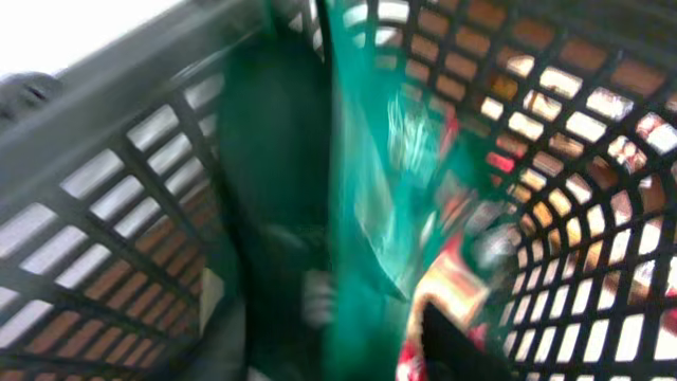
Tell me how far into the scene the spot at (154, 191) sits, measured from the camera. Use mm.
201
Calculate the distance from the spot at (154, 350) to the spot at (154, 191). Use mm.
147
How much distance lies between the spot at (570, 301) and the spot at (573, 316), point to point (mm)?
15
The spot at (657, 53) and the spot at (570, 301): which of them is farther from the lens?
spot at (570, 301)
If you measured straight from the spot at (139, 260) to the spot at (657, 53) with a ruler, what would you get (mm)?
341
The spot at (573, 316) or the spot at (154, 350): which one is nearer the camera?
spot at (573, 316)
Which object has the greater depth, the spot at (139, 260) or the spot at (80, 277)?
spot at (139, 260)
